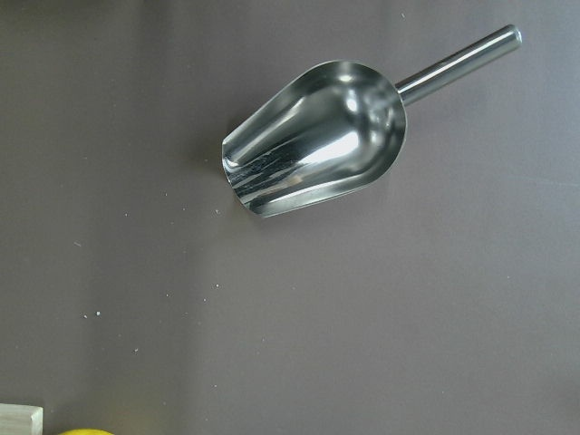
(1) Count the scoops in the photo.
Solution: There is one scoop.
(2) Find the depth of the spot at (319, 169). (in cm) Digits only.
Solution: 33.1
(3) I'm checking: the scoop at pixel (318, 137) further than 20 centimeters from the camera?
Solution: Yes
(4) Between the spot at (127, 104) and the scoop at pixel (318, 137), what's the distance (cm)? Digits only.
Solution: 15.9
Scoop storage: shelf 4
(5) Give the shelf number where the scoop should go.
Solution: Shelf 4
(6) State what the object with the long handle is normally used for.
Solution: It is normally used for scooping up loose dry goods such as flour, grain or ice.
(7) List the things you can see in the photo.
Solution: A shiny metal scoop, part of a yellow object and the end of a pale object are on a grey-brown surface.
